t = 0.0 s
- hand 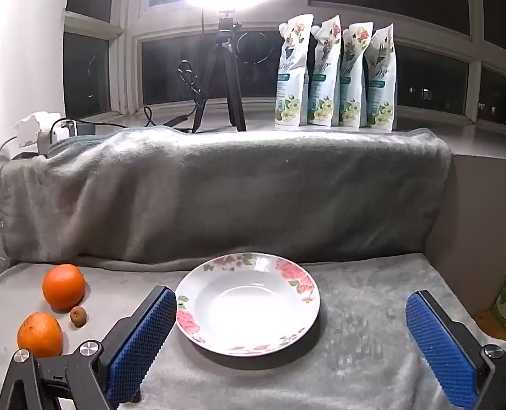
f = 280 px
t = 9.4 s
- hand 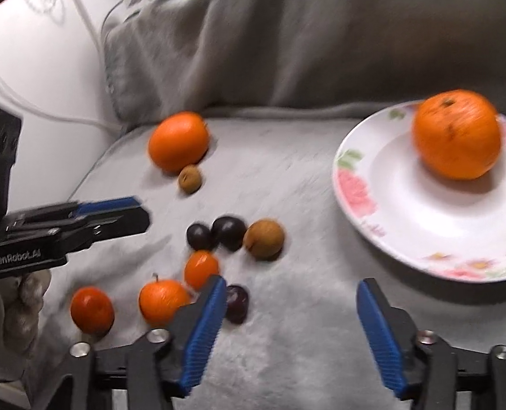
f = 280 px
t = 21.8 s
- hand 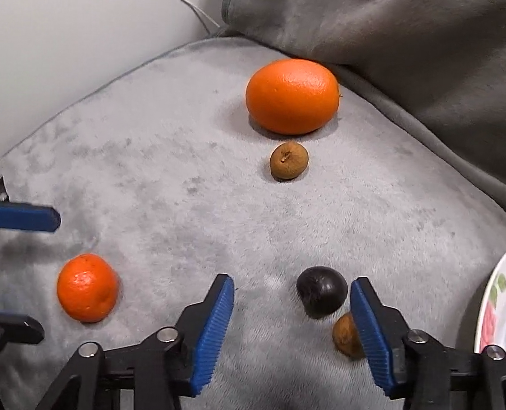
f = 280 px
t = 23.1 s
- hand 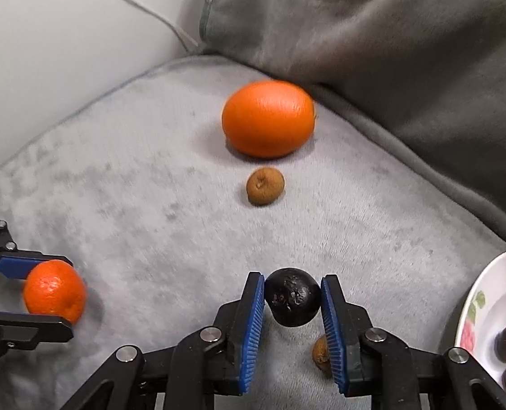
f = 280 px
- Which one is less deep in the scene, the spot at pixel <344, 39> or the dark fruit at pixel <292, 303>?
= dark fruit at pixel <292, 303>
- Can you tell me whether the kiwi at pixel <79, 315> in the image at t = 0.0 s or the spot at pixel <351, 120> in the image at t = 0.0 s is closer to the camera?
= kiwi at pixel <79, 315> in the image at t = 0.0 s
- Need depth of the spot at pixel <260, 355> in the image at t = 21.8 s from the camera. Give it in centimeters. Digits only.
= 12.9
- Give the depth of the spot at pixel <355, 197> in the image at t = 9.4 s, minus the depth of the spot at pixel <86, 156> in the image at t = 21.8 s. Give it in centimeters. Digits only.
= -6.4
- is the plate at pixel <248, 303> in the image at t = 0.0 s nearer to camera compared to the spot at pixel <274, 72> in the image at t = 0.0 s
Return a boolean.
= true
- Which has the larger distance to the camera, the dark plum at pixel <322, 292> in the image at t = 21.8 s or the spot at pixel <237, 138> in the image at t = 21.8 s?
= spot at pixel <237, 138> in the image at t = 21.8 s
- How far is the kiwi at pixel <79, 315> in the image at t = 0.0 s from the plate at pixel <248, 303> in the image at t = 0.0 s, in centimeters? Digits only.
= 24.0
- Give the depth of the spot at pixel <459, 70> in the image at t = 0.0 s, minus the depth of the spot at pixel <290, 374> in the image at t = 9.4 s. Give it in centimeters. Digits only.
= 81.8
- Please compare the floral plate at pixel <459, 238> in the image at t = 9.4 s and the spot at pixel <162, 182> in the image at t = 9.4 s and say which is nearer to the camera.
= floral plate at pixel <459, 238> in the image at t = 9.4 s
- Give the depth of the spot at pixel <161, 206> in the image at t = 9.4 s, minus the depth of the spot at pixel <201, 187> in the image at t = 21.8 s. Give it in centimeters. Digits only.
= 8.7
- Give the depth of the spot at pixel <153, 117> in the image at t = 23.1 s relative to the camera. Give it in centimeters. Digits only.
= 27.8
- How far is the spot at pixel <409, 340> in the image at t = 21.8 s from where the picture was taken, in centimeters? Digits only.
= 6.6
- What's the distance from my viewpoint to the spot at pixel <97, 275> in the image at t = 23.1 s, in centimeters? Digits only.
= 16.9
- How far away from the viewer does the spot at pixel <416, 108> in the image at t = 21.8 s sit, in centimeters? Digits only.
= 21.9
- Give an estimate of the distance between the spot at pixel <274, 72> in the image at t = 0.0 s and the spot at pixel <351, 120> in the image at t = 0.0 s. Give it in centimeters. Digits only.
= 66.9
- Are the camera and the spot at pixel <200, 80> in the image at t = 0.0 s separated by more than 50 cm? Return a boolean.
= false
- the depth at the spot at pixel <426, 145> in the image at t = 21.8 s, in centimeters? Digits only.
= 21.0
